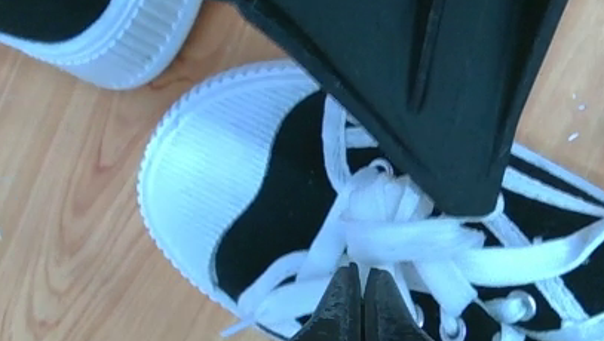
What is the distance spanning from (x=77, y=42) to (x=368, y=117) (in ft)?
0.441

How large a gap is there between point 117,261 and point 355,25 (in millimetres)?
181

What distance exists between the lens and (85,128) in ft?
0.916

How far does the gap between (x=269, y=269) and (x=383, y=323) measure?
99 mm

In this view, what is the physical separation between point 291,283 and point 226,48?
109mm

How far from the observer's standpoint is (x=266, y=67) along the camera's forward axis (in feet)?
0.721

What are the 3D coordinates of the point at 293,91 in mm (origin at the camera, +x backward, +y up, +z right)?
(-210, 25, -2)

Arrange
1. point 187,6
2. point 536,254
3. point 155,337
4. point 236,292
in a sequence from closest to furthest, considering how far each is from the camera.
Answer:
point 536,254 < point 236,292 < point 187,6 < point 155,337

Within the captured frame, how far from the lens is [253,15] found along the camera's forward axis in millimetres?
116

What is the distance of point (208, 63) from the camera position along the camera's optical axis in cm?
26.3

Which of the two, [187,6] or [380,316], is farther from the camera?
[187,6]

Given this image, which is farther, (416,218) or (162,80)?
(162,80)

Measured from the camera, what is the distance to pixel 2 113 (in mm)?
293

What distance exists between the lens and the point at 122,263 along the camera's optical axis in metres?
0.270

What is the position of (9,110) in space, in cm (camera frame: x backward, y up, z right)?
(-29.2, 2.5, -12.5)

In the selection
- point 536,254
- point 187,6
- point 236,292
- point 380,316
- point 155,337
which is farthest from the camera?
point 155,337

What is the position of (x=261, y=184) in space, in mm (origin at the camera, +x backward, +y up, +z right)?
(-210, -5, -12)

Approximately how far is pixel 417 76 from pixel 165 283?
0.550 feet

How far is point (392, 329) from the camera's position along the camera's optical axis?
0.102 metres

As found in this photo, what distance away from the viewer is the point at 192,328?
0.258 metres

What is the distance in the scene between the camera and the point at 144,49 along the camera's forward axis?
0.240m

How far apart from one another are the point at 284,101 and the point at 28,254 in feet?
0.475

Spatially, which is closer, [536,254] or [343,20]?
[343,20]
